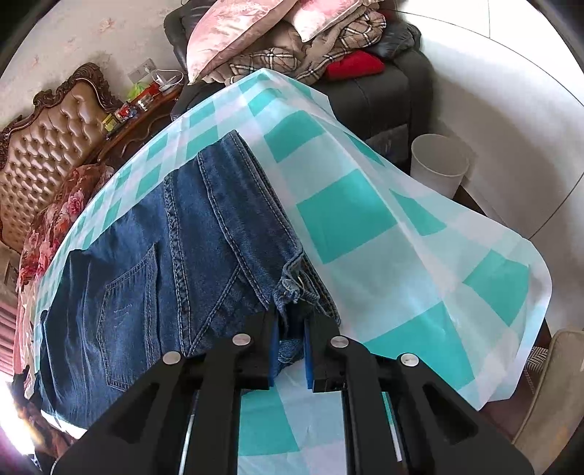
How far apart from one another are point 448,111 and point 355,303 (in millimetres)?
867

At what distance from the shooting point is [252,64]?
18.87 inches

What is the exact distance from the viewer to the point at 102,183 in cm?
86.0

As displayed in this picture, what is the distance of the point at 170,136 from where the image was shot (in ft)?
1.162

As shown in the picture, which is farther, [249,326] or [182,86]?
[182,86]

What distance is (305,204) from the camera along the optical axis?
0.554 feet

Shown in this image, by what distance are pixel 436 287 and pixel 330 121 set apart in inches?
8.65

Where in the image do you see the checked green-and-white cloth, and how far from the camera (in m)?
(347, 216), 0.150 m

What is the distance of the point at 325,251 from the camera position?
147mm

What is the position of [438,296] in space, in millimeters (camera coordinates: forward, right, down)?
(109, 84, 30)

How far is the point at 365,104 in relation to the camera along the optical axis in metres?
0.548

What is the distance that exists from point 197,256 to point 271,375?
3.84 inches

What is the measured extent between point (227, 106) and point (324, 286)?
1.104ft

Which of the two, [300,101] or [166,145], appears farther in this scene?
[166,145]

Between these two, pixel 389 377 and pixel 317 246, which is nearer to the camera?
pixel 389 377

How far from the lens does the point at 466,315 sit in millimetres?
105

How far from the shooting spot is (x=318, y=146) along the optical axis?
185mm

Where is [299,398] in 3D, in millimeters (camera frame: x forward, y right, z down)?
(112, 4, 92)
